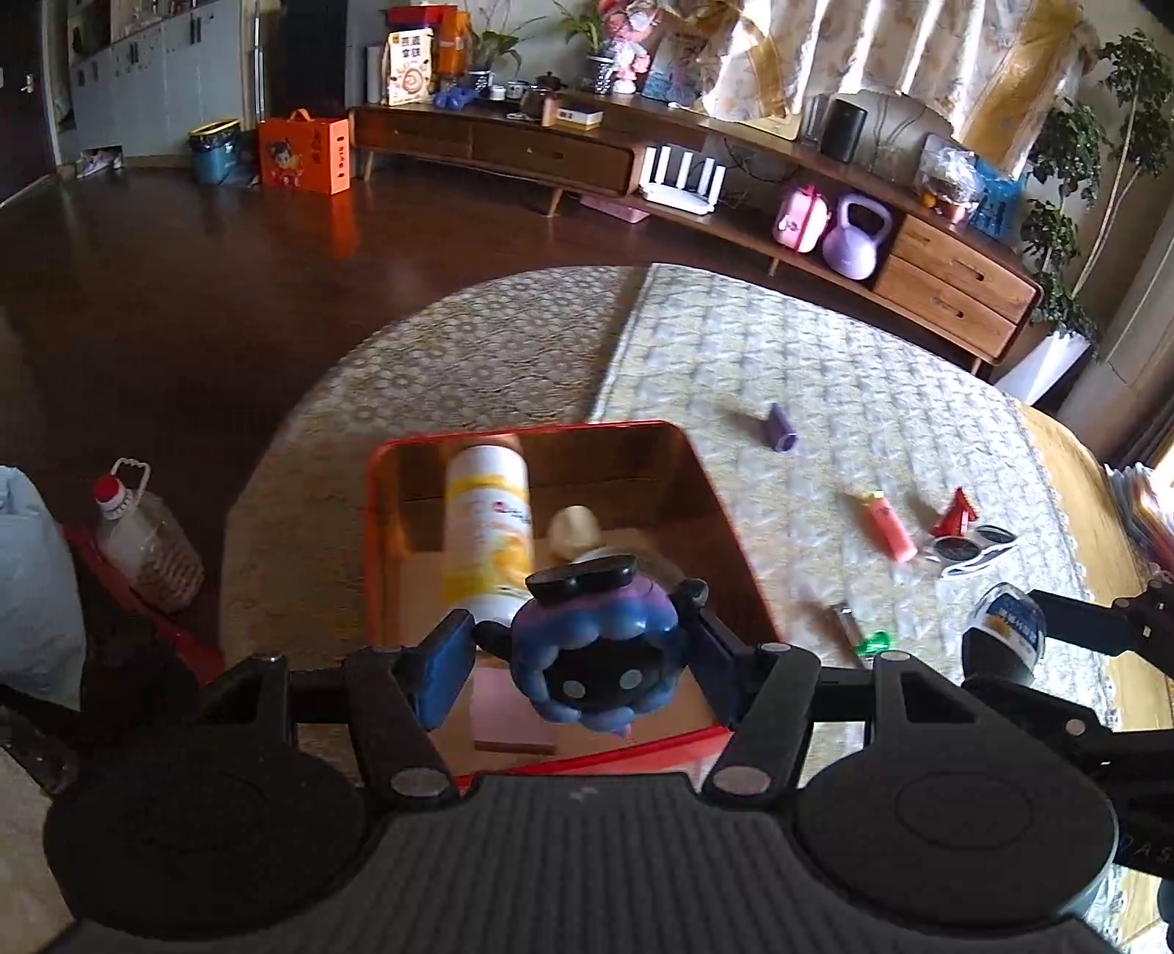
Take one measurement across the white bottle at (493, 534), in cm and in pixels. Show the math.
True size ≈ 4.5 cm
Edge pixels: (444, 533), (532, 535)
Size in the image = √((532 − 444)² + (535 − 533)²) = 88 px
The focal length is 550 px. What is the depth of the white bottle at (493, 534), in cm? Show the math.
Depth = focal length × true size ÷ size in the image = 550 × 4.5 ÷ 88 = 28.1 cm
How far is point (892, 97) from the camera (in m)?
1.25
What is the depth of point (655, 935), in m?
0.04
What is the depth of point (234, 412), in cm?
104.7
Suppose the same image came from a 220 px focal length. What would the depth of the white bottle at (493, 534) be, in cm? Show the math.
Depth = focal length × true size ÷ size in the image = 220 × 4.5 ÷ 88 = 11.2 cm
